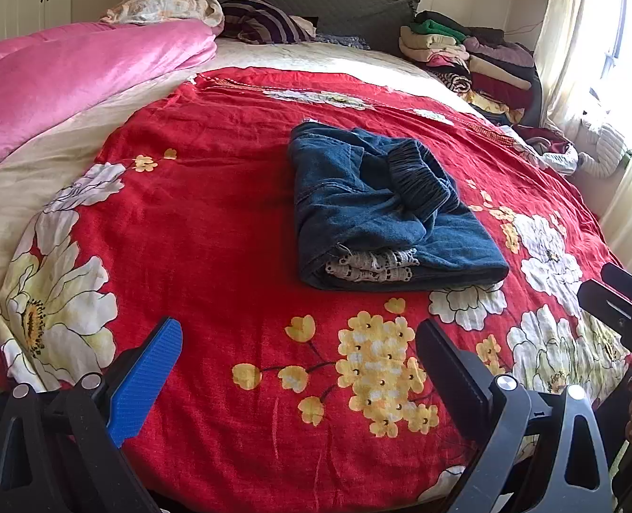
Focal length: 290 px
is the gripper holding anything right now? no, the gripper is open and isn't holding anything.
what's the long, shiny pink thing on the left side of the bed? it looks like a pink pillow or bolster.
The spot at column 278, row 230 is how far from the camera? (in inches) 8.9 inches.
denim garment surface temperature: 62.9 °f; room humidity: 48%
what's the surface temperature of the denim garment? the denim garment's surface temperature is 62.9 °f.
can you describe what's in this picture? a folded blue denim garment lies on a red floral cloth on a bed, with a pile of folded clothes in the back and black gripper fingers at the front.
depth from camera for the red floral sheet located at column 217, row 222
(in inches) 8.7 inches.
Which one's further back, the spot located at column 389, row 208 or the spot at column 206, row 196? The spot at column 206, row 196.
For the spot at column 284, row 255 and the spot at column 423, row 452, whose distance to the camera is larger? The spot at column 284, row 255.
